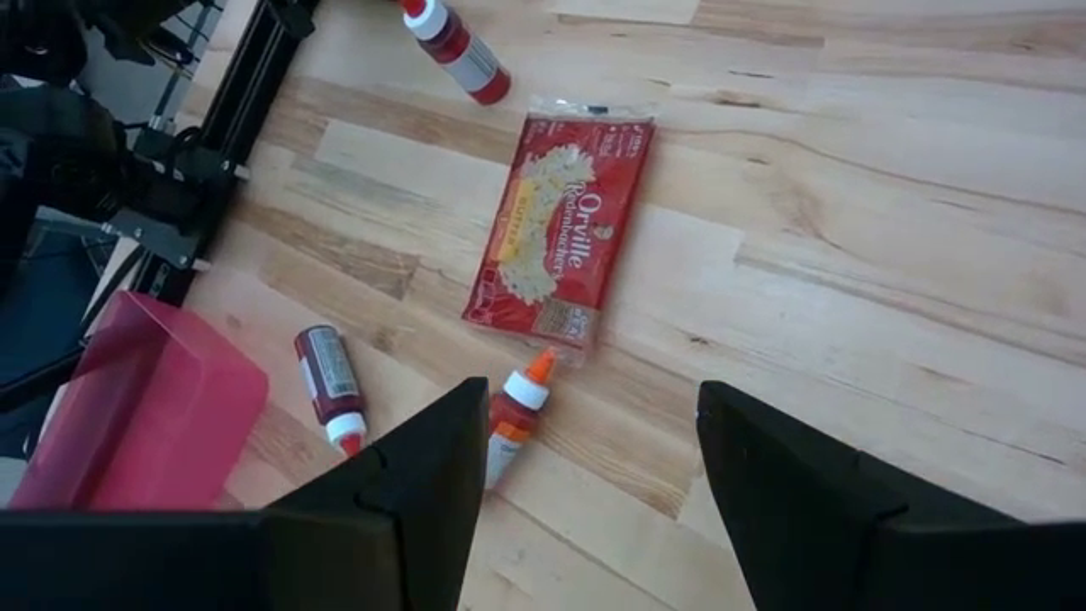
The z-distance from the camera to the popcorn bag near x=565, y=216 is 38.0 cm.
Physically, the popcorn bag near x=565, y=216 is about 17.3 cm in length.
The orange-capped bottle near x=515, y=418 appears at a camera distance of 34.8 cm.
